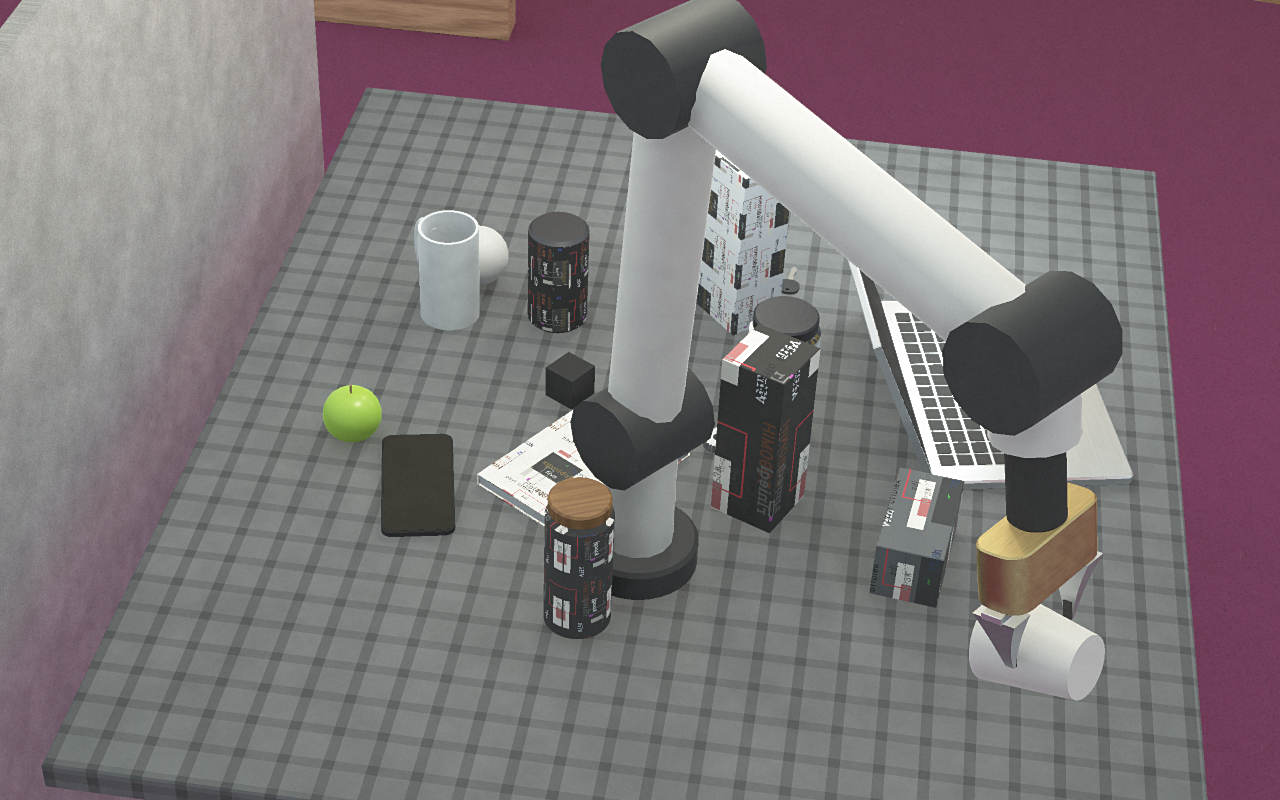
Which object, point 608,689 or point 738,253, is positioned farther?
point 738,253

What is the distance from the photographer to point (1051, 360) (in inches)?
60.33

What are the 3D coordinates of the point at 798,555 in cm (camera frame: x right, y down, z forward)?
(15.5, 15.2, 211.0)

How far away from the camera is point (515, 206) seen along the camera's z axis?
2.570 meters

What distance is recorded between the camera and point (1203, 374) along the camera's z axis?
3.440 m

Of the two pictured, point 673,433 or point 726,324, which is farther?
point 726,324

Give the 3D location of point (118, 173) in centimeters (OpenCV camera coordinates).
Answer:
(-50.2, -21.8, 207.6)

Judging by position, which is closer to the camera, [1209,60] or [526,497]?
[526,497]

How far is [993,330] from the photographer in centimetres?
153.4

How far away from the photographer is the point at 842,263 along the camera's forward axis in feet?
8.212

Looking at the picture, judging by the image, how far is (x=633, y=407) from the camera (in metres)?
1.933

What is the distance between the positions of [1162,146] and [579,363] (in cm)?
203.4

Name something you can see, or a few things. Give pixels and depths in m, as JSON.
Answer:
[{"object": "jar", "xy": [578, 558], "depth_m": 1.936}, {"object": "cube", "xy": [570, 380], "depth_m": 2.252}]

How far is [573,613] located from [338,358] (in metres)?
0.499

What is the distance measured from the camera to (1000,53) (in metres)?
4.227

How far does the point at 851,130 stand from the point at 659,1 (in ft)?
1.929

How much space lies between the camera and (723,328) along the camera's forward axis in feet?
7.860

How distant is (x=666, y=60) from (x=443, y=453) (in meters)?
0.656
